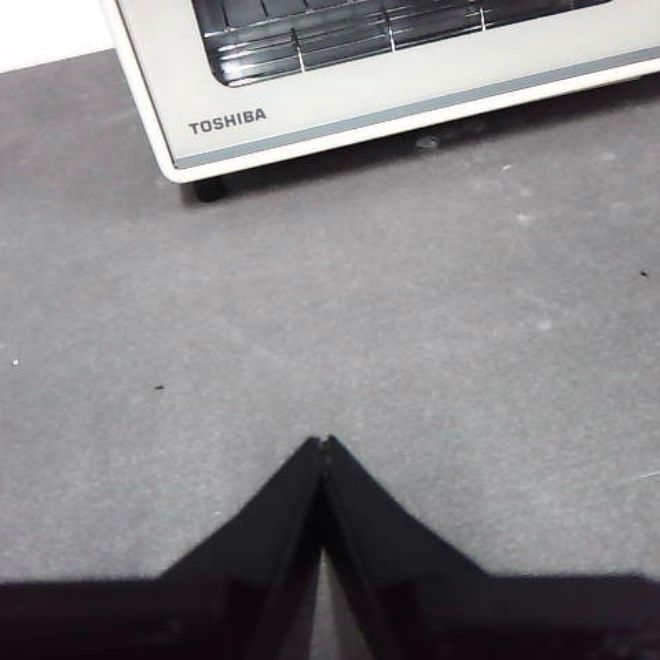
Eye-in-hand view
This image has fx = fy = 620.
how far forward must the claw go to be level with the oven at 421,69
26.9 centimetres.

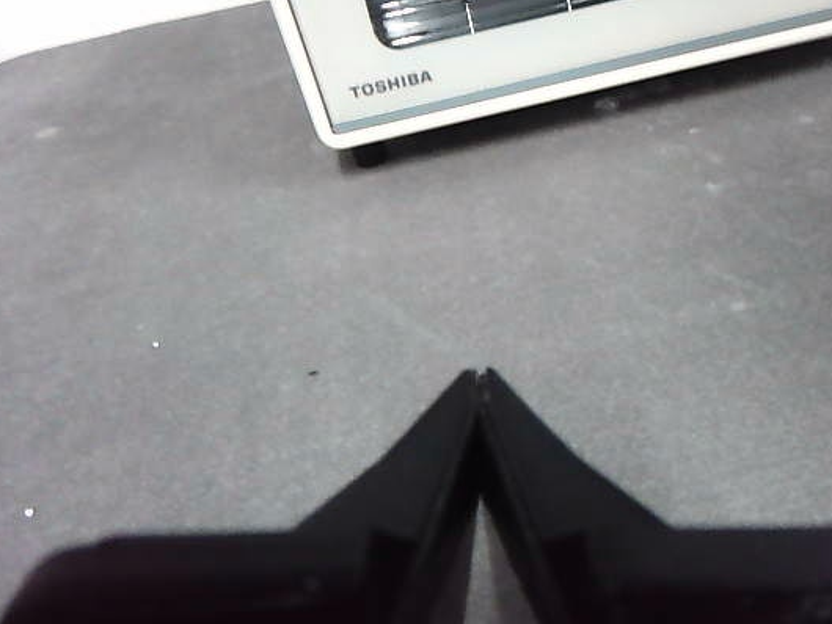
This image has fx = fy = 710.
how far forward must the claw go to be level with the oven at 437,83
27.2 centimetres.

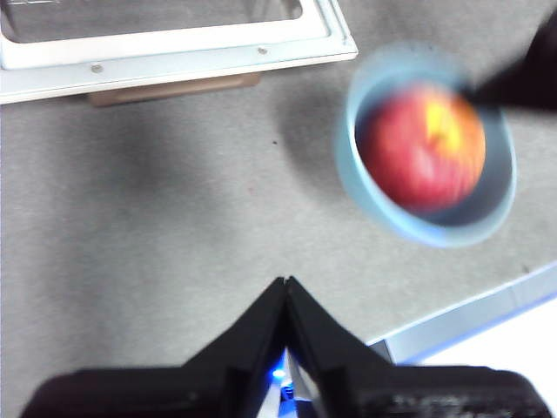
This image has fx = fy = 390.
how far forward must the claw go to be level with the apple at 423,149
16.2 centimetres.

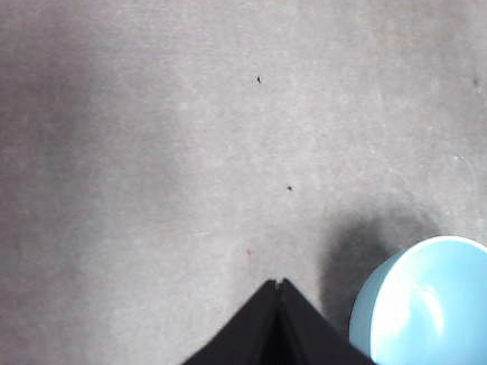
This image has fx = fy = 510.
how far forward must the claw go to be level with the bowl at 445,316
19.2 centimetres.

